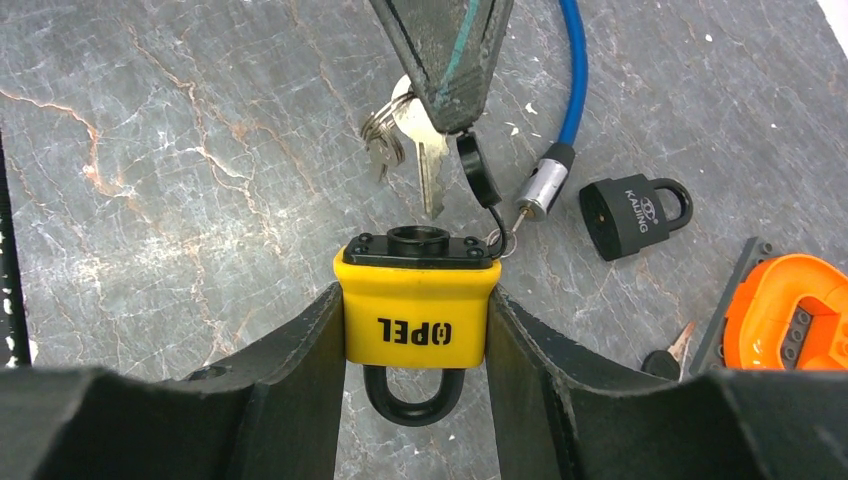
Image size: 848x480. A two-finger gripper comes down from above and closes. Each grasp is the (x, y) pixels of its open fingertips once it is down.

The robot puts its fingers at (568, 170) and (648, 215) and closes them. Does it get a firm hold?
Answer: No

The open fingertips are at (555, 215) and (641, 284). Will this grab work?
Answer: No

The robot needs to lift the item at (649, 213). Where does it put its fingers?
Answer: [[587, 172], [632, 269]]

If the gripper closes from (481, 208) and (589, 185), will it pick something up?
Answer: No

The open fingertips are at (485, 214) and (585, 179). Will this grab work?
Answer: No

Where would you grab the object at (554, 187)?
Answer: [[512, 173], [563, 207]]

